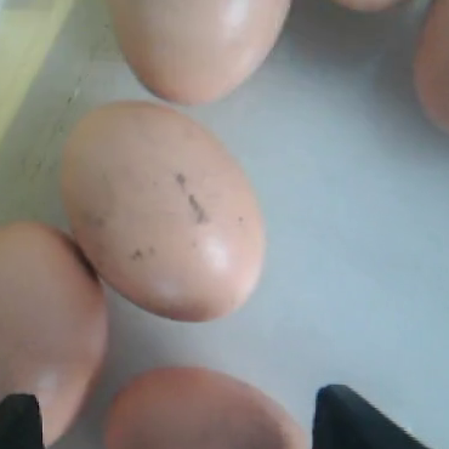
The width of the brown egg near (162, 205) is 1.6 in.
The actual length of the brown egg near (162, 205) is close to 2.3 in.
